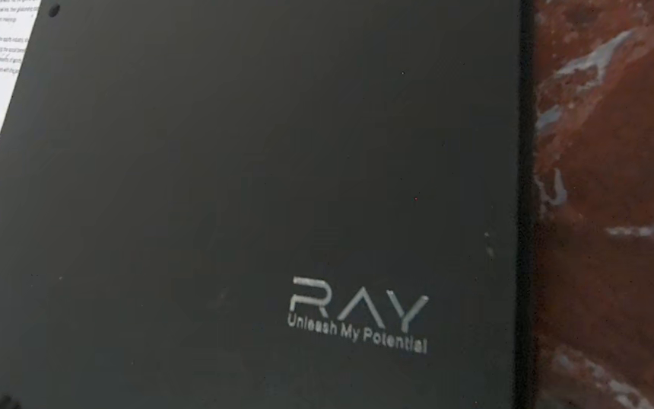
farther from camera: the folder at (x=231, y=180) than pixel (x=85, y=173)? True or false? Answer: False
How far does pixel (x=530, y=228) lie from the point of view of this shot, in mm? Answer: Around 154 millimetres
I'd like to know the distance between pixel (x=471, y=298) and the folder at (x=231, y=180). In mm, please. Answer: Around 88 millimetres
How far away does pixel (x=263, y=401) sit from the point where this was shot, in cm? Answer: Around 17.2 centimetres
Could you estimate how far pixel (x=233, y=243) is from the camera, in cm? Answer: Around 18.3 centimetres
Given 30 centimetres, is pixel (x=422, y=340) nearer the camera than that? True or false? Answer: True
